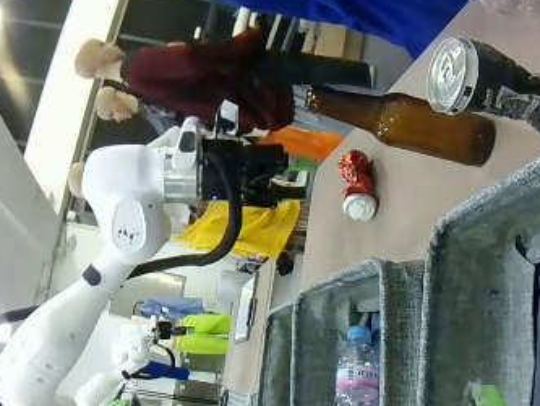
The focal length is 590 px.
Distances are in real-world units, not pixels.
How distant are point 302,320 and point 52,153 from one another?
500.1cm

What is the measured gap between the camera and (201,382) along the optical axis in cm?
582.6

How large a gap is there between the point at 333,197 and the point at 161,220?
1.395ft

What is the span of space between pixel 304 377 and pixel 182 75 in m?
1.485

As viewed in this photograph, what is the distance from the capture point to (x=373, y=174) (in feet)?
3.059

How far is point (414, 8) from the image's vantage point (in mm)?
774

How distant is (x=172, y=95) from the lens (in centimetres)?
207.8

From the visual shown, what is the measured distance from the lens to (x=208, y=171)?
833 millimetres

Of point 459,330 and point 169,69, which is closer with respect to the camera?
point 459,330

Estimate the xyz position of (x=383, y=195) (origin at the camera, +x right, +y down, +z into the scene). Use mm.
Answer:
(171, -12, 879)

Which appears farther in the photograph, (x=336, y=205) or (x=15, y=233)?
(x=15, y=233)

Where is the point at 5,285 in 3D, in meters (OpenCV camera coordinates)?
(-2.174, 0.639, 4.475)

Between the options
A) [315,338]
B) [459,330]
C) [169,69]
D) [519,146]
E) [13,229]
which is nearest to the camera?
[459,330]

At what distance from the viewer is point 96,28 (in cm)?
508.5

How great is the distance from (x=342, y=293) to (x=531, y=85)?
43.3 cm

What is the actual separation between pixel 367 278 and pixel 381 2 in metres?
0.387

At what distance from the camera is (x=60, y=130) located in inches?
207.28

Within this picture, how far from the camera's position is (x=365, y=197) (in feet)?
2.951

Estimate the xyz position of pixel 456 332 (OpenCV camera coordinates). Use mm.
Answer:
(151, 103, 452)

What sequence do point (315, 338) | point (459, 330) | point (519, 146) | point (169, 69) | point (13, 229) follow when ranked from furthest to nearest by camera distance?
point (13, 229) > point (169, 69) > point (315, 338) > point (519, 146) > point (459, 330)

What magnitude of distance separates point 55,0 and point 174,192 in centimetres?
458.4

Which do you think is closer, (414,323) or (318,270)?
(414,323)

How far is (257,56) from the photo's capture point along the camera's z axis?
2379 mm
